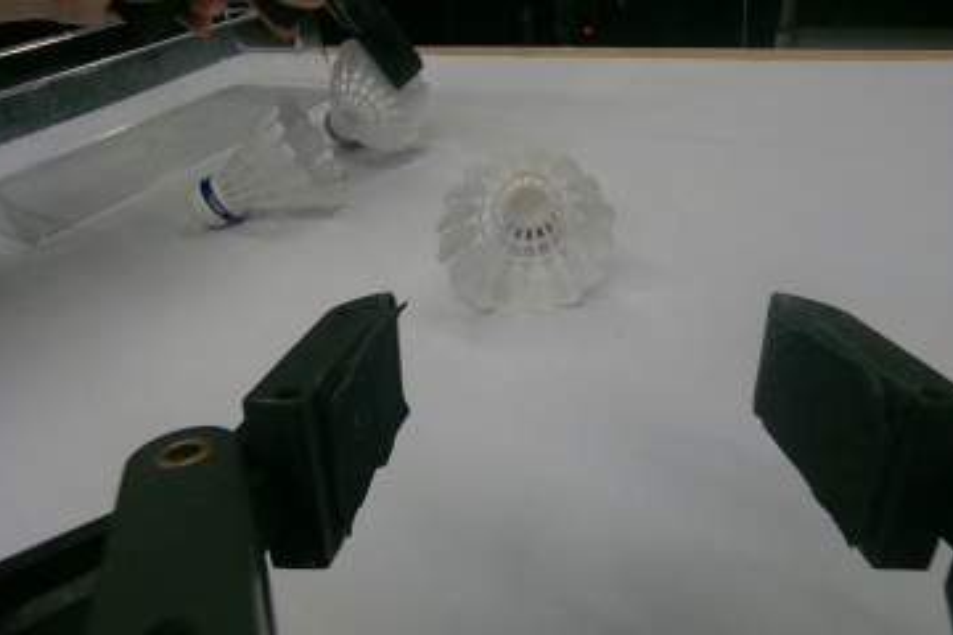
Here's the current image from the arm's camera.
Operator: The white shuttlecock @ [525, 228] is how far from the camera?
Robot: about 22.4 cm
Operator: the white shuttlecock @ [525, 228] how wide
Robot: about 6.3 cm
